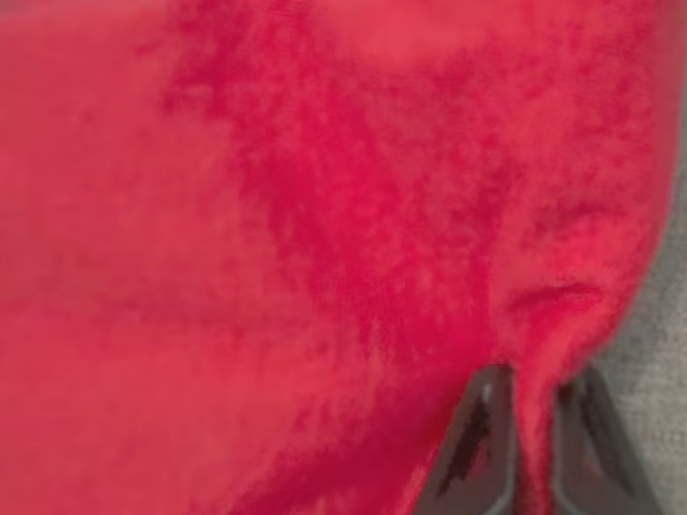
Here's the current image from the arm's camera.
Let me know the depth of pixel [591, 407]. 0.08 m or so.
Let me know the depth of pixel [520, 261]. 0.09 m or so.
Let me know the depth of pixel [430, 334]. 0.10 m or so.
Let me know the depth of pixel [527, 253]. 0.09 m or so.
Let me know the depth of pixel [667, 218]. 0.10 m or so.
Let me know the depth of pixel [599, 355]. 0.10 m or so.
